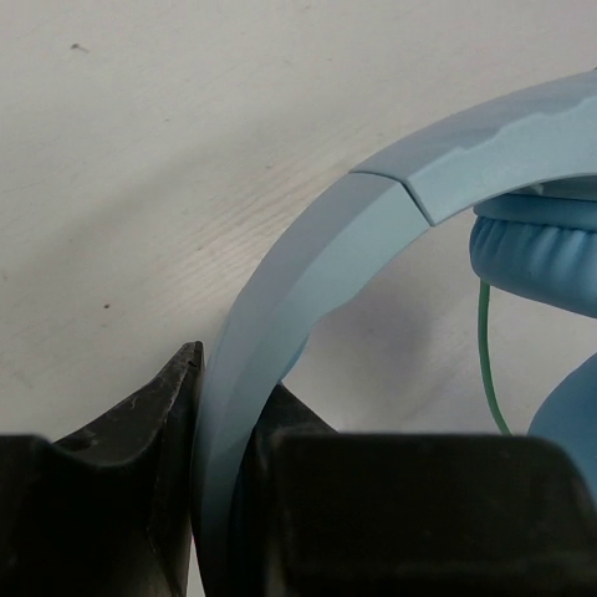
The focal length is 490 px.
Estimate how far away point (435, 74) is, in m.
0.300
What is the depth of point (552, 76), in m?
0.306
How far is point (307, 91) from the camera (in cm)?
29.4
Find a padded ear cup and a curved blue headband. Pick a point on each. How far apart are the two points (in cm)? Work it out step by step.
Padded ear cup: at (567, 254), depth ≈ 9.5 cm
Curved blue headband: at (545, 139), depth ≈ 7.7 cm
Offset in the image plane ≈ 2.3 cm
Depth offset = 9.5 - 7.7 = 1.8 cm
Total distance = √(offset in the image plane² + depth offset²) = √(2.3² + 1.8²) = 2.9 cm
